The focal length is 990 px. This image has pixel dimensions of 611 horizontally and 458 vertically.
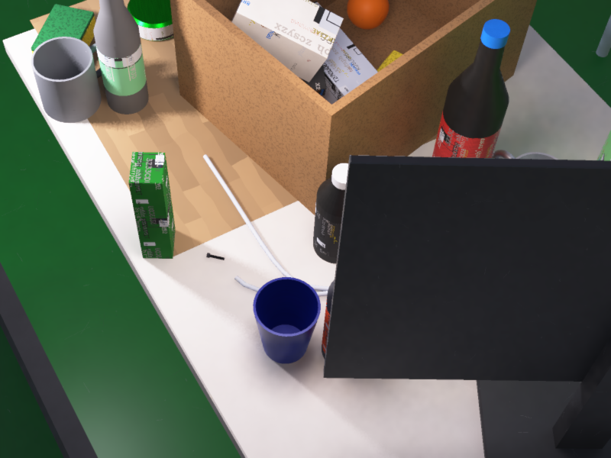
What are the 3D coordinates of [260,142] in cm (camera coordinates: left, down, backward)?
(6.1, -11.7, -132.5)

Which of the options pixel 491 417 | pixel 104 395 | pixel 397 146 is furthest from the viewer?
pixel 104 395

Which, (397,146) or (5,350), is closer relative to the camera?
(397,146)

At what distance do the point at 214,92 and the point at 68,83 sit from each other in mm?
197

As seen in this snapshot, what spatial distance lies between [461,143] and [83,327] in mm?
963

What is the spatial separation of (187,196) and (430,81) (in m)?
0.359

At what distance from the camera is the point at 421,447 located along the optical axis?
115.2 centimetres

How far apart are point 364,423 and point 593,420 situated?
0.859 ft

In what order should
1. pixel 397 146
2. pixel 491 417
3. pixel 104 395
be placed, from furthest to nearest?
1. pixel 104 395
2. pixel 397 146
3. pixel 491 417

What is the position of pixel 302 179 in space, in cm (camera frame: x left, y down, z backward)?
(0.5, -6.5, -129.4)

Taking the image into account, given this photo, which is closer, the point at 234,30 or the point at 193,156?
the point at 234,30

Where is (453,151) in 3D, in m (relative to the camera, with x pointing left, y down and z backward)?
(-0.188, -0.099, -1.252)

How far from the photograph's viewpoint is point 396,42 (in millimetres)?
1508

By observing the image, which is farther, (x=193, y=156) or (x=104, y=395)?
(x=104, y=395)

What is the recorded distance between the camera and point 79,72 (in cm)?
142.8

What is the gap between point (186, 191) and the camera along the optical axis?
1342 mm

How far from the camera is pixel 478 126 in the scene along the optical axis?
3.935 ft

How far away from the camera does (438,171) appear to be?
0.744 meters

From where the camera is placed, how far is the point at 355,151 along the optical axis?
1.253 meters

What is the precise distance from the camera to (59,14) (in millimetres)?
1465

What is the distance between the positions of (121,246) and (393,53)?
49.1 centimetres

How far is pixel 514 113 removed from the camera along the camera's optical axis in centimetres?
144.2

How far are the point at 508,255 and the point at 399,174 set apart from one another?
15.5 centimetres
